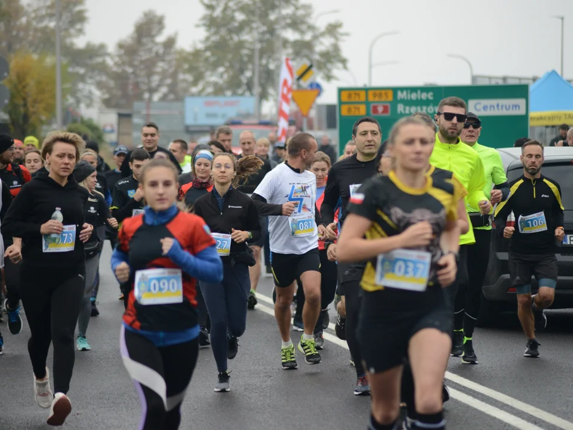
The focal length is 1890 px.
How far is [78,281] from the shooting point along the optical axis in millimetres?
13615

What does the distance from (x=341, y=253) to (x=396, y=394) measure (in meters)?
0.78

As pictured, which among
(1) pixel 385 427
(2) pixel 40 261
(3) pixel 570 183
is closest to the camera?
(1) pixel 385 427

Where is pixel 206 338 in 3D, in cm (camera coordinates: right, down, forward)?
(-83, 128, 1949)

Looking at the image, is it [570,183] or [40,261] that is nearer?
[40,261]

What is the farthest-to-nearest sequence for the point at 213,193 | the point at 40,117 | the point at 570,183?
the point at 40,117 → the point at 570,183 → the point at 213,193

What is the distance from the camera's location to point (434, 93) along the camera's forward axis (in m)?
43.8

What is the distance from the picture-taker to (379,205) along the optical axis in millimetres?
9475

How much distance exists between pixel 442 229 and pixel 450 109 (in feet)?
19.9

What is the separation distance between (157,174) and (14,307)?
951cm

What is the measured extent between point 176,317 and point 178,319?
0.02 m

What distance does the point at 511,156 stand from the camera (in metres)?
21.1

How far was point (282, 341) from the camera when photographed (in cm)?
1771

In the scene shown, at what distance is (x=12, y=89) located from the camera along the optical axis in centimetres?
7356

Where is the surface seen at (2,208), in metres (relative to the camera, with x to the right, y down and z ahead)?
(-2.25, -0.05, 14.98)

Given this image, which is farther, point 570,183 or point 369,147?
point 570,183

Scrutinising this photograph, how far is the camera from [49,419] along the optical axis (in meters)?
12.7

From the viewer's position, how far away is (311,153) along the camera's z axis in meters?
17.5

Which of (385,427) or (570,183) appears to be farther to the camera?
(570,183)

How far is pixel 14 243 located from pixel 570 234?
23.7ft

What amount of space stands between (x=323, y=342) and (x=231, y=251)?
13.1 feet

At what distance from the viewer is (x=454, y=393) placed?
14.7 m

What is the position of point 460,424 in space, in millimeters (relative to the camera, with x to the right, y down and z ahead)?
(1184, 1428, 12865)
